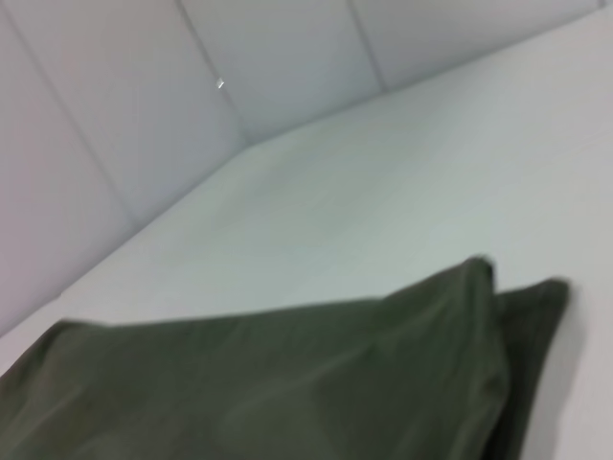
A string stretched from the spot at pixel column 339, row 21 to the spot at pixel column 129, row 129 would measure 46 centimetres.
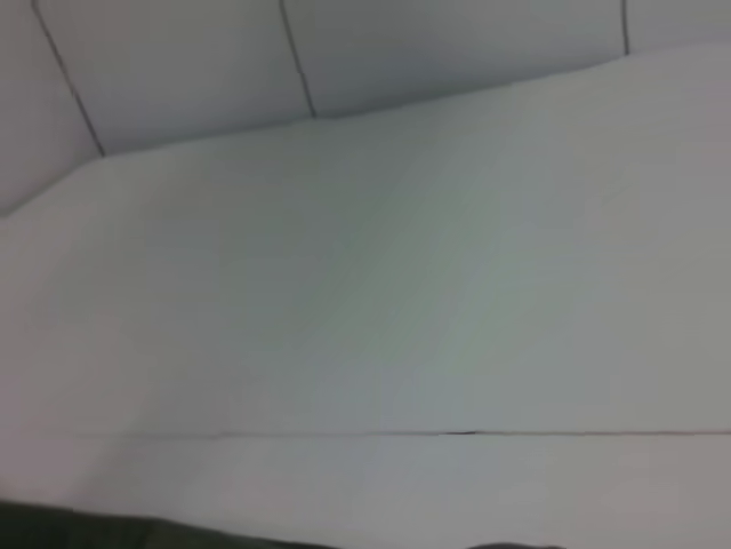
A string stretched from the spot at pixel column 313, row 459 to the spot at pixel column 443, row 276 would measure 18 centimetres.
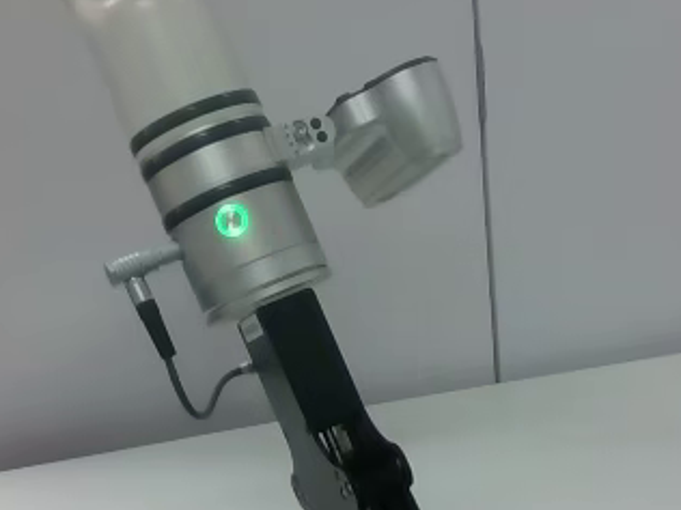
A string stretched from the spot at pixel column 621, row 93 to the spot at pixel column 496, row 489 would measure 31 centimetres.
